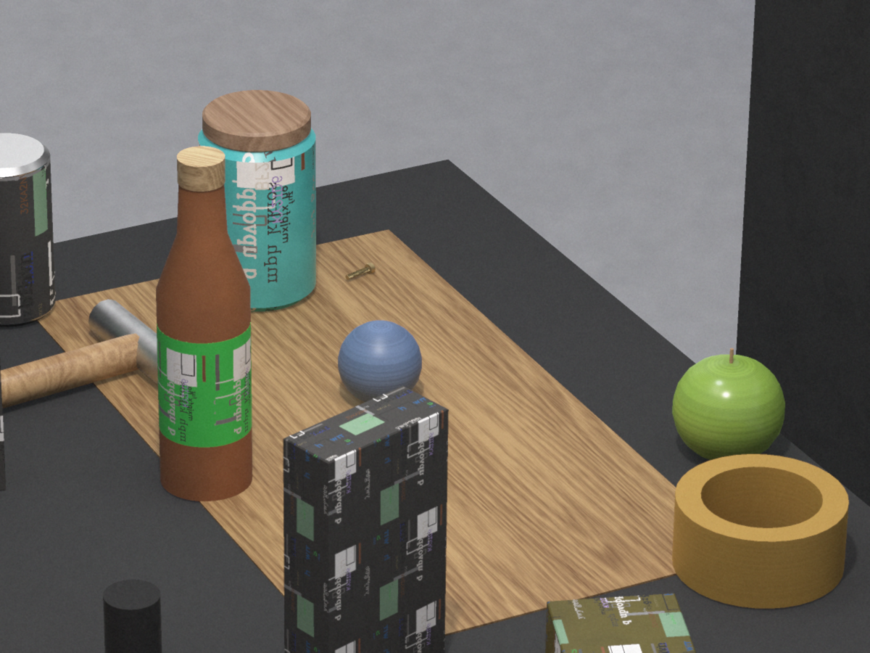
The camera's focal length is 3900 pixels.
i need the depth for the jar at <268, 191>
Approx. 270 cm.
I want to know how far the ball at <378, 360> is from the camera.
Approx. 259 cm.
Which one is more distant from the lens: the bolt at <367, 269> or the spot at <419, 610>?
The bolt at <367, 269>.
